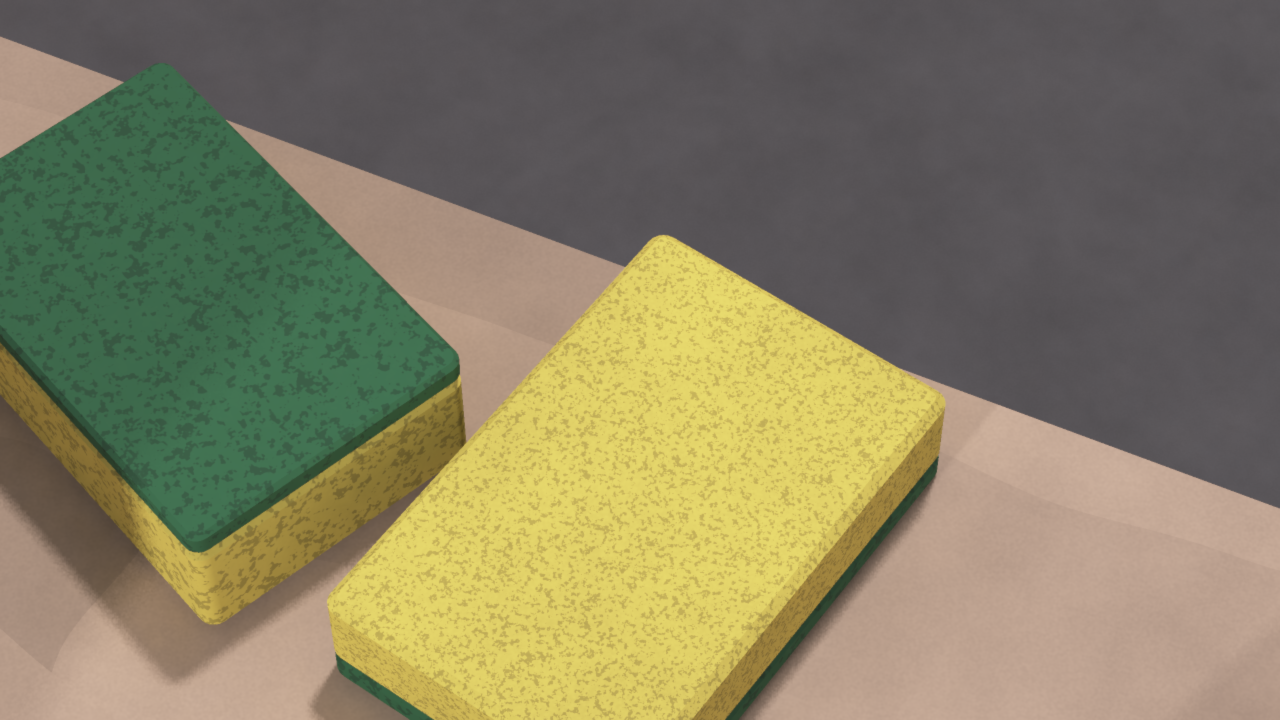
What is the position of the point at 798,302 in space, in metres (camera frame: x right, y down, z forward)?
(0.080, -0.029, 1.697)

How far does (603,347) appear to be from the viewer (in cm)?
65.0

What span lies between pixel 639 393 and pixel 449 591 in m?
0.056

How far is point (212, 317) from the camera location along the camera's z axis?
2.117ft

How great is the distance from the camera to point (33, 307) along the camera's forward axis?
2.122 ft

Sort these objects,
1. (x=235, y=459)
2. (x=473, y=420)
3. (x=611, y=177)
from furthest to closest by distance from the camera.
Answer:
(x=611, y=177) > (x=473, y=420) > (x=235, y=459)

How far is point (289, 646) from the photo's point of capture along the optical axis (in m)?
0.642

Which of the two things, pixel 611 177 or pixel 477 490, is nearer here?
pixel 477 490

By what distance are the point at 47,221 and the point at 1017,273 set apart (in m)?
1.093

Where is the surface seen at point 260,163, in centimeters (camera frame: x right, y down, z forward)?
(-7.6, -3.9, 66.7)

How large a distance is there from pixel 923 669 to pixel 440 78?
1.172 m

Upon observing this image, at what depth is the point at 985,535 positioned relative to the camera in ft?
2.151

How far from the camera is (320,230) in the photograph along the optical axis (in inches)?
25.87

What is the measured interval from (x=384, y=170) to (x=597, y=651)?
115.2 cm

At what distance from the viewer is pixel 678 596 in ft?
2.027

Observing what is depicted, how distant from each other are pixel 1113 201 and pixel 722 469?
44.37 inches

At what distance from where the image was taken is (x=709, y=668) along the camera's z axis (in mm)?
609

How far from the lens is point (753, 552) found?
62.3 cm

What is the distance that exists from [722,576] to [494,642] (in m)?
0.044

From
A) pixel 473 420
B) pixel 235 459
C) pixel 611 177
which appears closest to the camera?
pixel 235 459

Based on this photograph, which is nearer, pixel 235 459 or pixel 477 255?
pixel 235 459

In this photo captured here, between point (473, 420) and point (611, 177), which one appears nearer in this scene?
point (473, 420)

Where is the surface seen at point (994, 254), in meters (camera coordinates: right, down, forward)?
(0.182, -0.054, 1.713)
